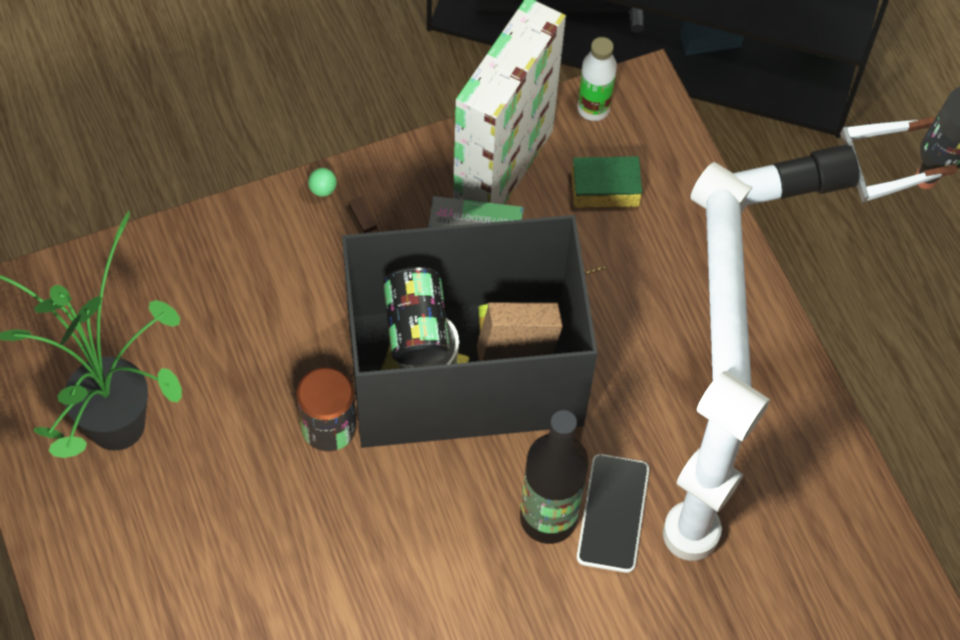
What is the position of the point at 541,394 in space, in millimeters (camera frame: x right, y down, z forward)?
(79, 96, 2447)

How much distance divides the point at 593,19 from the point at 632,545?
5.456ft

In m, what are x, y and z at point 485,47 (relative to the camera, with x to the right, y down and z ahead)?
(0.011, -0.550, 3.845)

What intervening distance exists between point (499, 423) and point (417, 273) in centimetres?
24.1

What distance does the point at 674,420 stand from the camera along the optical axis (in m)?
2.56

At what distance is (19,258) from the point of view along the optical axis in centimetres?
265.0

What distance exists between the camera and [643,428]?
255.5cm

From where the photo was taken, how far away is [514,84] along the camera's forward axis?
246.7 cm

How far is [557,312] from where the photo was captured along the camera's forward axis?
246.0 centimetres

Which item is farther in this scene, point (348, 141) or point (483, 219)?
point (348, 141)

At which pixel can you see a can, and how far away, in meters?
[416,316], 2.400 meters

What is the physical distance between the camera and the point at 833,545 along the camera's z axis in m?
2.49

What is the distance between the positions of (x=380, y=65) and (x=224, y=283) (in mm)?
1274

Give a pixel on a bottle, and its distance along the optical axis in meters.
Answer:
[554, 482], 2.304 meters

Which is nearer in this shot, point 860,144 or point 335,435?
point 335,435

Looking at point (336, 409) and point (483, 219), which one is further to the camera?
point (483, 219)

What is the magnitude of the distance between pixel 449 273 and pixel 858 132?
0.56 metres

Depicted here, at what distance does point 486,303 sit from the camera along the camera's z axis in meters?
2.63

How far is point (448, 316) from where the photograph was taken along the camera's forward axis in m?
2.62
